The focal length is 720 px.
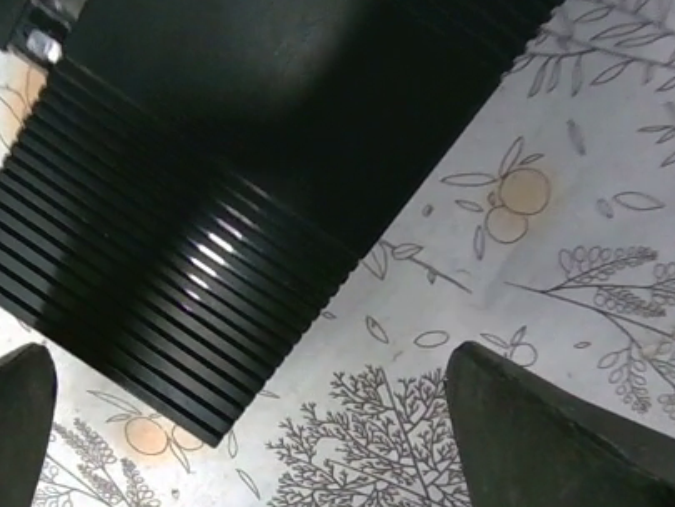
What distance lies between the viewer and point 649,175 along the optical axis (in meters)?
0.15

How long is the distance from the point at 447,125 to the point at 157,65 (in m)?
0.05

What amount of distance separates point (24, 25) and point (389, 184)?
2.95 inches

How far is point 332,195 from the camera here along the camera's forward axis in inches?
5.02

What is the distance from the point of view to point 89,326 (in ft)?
0.45

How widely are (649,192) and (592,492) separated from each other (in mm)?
80

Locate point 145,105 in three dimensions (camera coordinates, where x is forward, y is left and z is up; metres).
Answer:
(0.124, 0.034, 0.026)

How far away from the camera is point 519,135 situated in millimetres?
149

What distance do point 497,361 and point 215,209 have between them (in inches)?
2.24

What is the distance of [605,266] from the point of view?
0.16m

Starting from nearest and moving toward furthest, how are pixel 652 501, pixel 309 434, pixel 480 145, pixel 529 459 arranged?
pixel 652 501
pixel 529 459
pixel 480 145
pixel 309 434

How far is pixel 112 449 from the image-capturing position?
0.589 ft

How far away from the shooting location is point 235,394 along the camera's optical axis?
0.461ft

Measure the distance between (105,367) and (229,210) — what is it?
0.04m

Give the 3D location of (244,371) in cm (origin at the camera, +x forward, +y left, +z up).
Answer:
(14.0, 1.9, -2.3)

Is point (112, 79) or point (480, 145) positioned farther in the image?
point (480, 145)

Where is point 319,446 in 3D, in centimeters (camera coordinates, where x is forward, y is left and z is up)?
(17.5, 0.5, -4.7)

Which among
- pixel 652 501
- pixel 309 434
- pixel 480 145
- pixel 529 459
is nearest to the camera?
pixel 652 501

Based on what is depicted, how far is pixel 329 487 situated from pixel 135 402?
0.05m

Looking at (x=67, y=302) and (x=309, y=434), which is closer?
(x=67, y=302)

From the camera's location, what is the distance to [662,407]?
16.6 centimetres

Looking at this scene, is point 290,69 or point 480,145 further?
point 480,145

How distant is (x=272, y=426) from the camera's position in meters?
0.17
